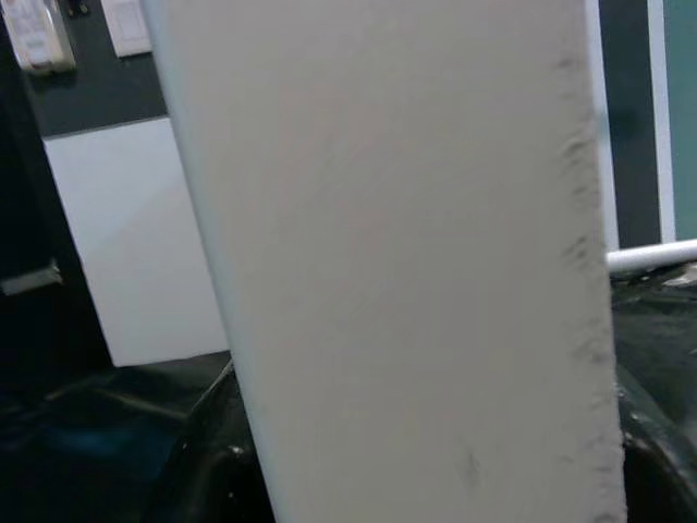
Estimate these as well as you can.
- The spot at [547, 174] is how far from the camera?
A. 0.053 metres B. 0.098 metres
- A.
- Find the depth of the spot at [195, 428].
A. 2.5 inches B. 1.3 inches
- A.
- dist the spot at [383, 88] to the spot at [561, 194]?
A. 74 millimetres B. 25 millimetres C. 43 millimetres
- B.
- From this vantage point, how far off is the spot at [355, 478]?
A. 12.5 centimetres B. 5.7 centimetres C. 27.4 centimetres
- B.
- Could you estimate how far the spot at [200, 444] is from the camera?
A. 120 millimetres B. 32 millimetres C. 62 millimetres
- C.
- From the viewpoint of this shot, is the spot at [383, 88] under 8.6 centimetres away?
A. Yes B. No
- A.
